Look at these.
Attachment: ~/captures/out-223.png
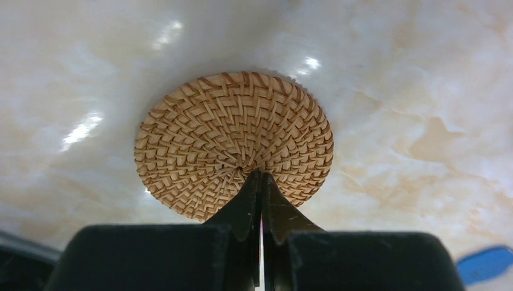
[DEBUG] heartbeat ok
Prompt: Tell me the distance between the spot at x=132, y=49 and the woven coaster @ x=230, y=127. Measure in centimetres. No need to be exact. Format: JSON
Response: {"answer_cm": 5}

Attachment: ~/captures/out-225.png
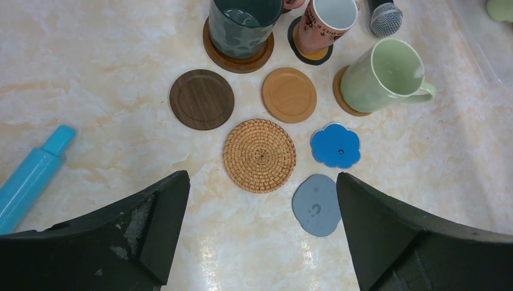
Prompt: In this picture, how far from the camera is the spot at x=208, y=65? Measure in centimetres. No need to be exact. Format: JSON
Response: {"answer_cm": 39}

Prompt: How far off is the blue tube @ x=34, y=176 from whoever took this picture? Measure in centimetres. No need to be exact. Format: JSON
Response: {"answer_cm": 28}

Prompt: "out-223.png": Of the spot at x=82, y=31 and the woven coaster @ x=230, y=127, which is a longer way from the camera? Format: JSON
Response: {"answer": "woven coaster @ x=230, y=127"}

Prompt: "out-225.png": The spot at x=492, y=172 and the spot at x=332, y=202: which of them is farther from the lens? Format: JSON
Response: {"answer": "spot at x=492, y=172"}

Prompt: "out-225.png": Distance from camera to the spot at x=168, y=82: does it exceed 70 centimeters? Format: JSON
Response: {"answer": false}

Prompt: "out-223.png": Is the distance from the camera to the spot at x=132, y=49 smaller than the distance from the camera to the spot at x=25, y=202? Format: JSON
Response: {"answer": true}

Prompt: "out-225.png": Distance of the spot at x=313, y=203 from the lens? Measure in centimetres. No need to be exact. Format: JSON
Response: {"answer_cm": 39}

